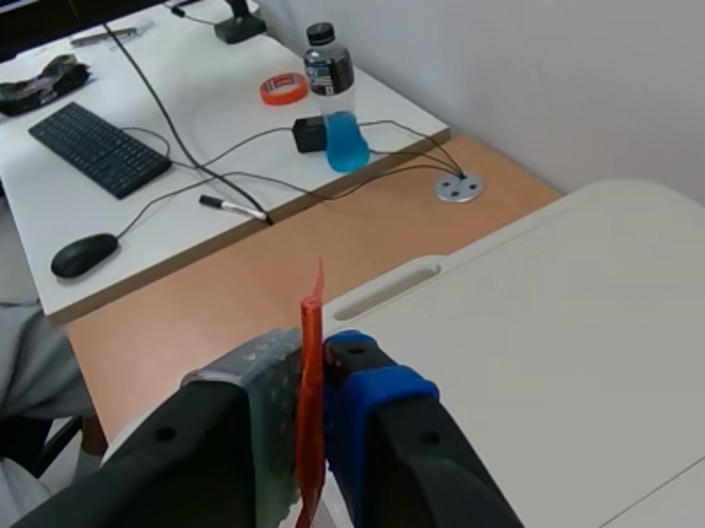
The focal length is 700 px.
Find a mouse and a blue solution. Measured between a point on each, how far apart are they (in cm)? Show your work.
Mouse: at (78, 257), depth ≈ 103.8 cm
Blue solution: at (349, 151), depth ≈ 111.3 cm
Offset across the image ≈ 44.2 cm
Depth offset = 111.3 - 103.8 = 7.5 cm
Total distance = √(offset across the image² + depth offset²) = √(44.2² + 7.5²) = 44.8 cm
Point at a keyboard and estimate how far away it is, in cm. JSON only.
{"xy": [94, 146], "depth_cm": 129.2}
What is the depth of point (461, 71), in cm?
108.1
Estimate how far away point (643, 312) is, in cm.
53.2
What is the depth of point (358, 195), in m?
1.084
